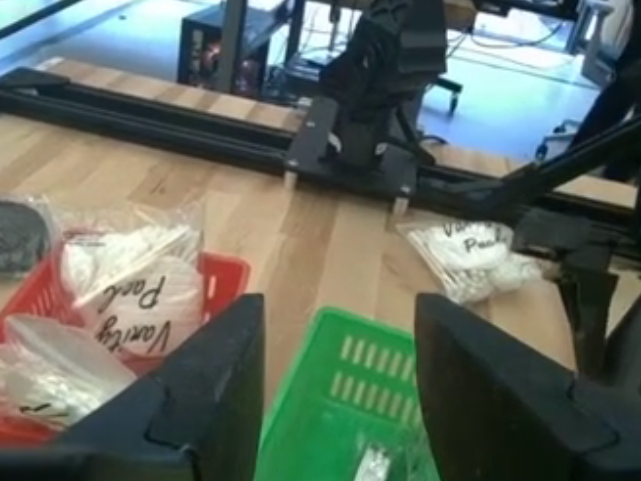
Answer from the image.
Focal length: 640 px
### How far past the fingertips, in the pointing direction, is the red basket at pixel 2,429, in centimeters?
Approx. 11.0cm.

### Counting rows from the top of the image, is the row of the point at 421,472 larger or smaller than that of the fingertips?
The row number is larger for the point at 421,472.

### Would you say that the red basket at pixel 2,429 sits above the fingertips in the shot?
No.

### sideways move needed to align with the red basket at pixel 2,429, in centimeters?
Should be 12.6cm left.

